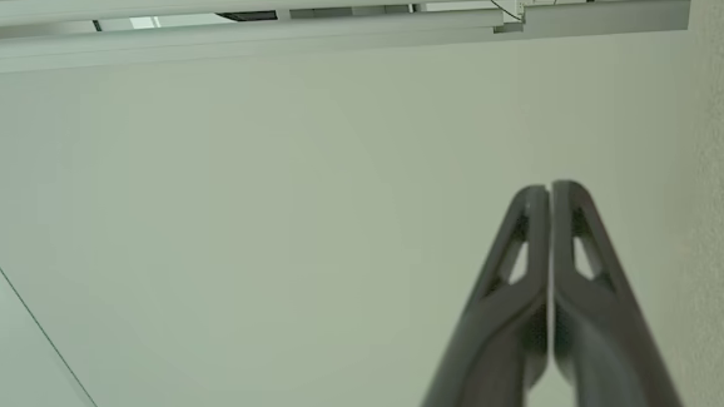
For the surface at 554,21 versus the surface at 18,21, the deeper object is the surface at 18,21.
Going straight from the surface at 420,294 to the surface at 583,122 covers 39 cm.
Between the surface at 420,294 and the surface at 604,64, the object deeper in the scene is the surface at 420,294.
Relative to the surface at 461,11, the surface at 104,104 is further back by 15 cm.
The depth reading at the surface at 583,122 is 77 cm.
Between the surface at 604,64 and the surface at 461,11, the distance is 19 cm.
